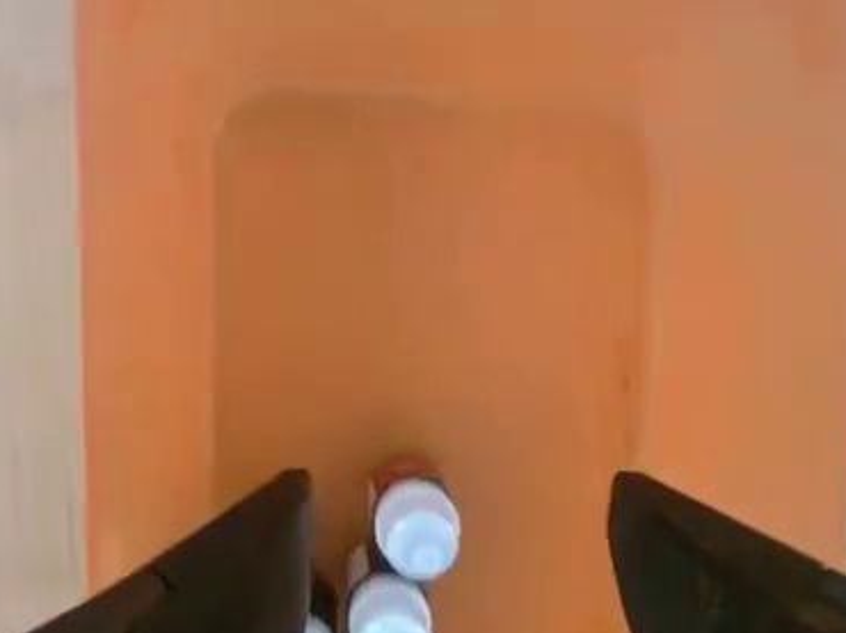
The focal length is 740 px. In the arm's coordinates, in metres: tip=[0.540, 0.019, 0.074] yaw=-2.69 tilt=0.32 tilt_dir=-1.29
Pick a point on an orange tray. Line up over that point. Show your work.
Orange tray: pixel (435, 263)
Spot straight below the gripper: (427, 483)
Offset right in the picture ≈ 0.004 m
Offset up in the picture ≈ 0.050 m
Picture right, in the arm's axes = (cos(yaw), sin(yaw)) = (cos(-2.69), sin(-2.69)) = (-0.900, -0.436)
Picture up, in the arm's axes = (-sin(yaw), cos(yaw)) = (0.436, -0.900)
Move = offset right · picture right + offset up · picture up = 0.004 · (-0.900, -0.436) + 0.050 · (0.436, -0.900) = (0.018, -0.047) m
Goal = tip + move = (0.540, 0.019) + (0.018, -0.047) = (0.558, -0.028) m
Distance to move = √(0.018² + (-0.047)²) = 0.050 m
Lined up already (within 0.02 m)? 0.050 ≥ 0.02, so no
